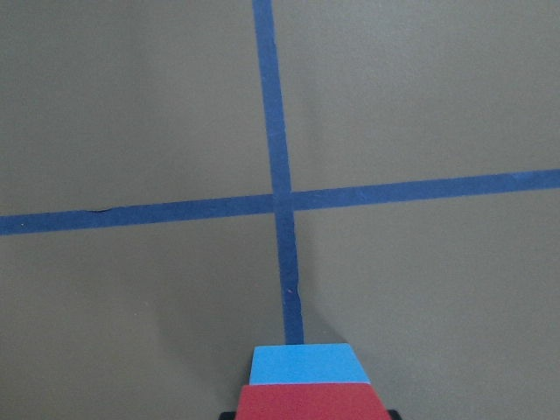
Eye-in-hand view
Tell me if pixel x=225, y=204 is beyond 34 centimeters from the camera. No
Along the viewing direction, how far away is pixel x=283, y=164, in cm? 21.5 centimeters, roughly.
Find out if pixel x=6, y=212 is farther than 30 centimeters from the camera No
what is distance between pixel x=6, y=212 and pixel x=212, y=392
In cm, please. Straight line: 14.5 centimeters.
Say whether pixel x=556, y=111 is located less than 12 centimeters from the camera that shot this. No
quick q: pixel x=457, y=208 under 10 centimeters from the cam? No
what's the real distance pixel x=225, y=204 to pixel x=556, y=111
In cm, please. They're about 18.3 centimeters apart.
